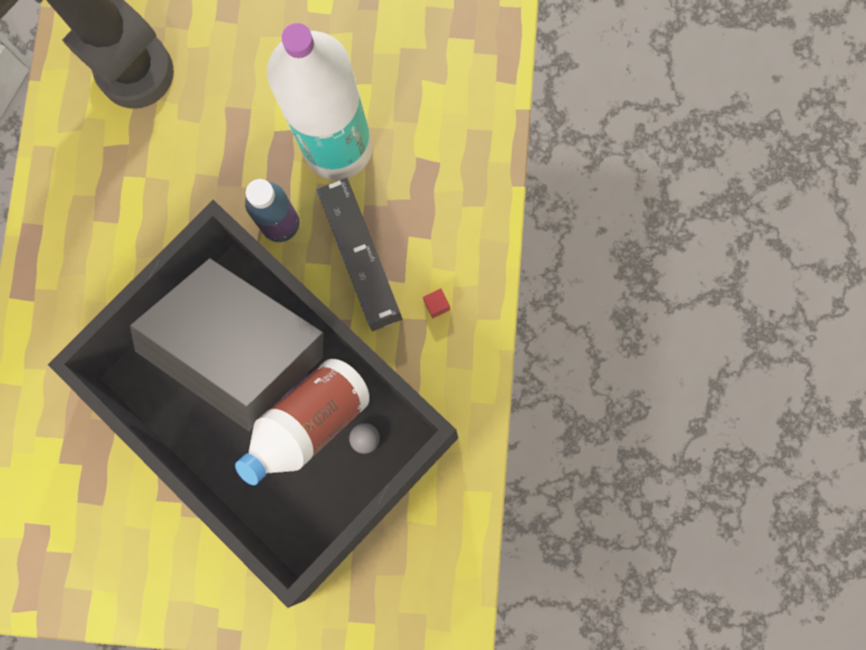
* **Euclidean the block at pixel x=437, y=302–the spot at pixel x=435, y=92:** 28 cm
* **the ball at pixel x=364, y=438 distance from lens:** 127 cm
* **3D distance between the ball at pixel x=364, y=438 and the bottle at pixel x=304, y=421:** 14 cm
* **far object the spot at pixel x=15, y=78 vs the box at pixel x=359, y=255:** the spot at pixel x=15, y=78
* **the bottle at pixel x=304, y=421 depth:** 114 cm
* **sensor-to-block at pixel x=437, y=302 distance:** 130 cm
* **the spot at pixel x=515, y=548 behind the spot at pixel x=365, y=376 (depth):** 71 cm
